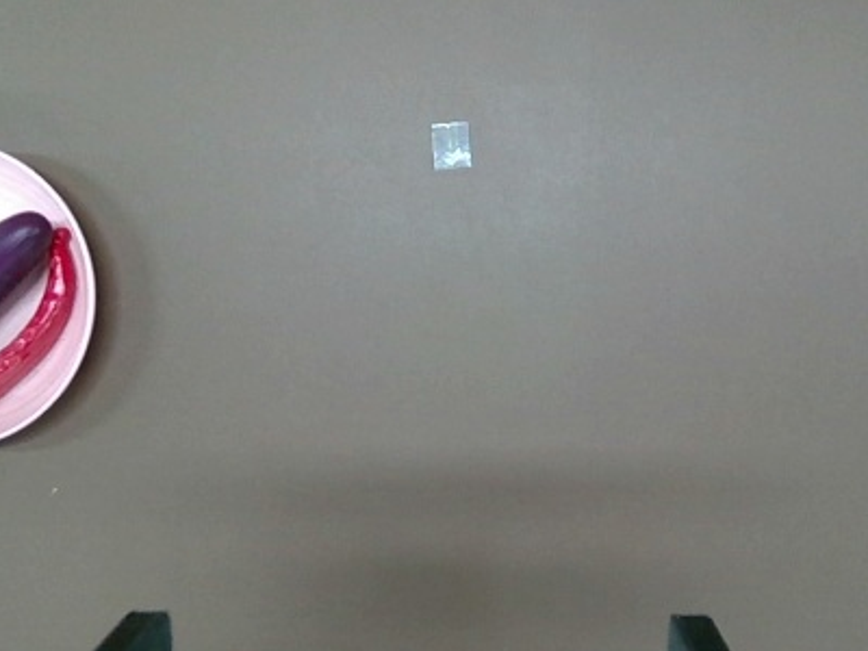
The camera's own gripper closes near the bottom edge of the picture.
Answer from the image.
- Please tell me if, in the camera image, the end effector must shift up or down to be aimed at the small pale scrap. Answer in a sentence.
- Per the wrist feed, pointing the jaws at the small pale scrap needs a move up.
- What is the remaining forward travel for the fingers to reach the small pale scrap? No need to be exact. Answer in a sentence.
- The forward offset of the small pale scrap from the gripper's fingertips along the approach axis is 391mm.
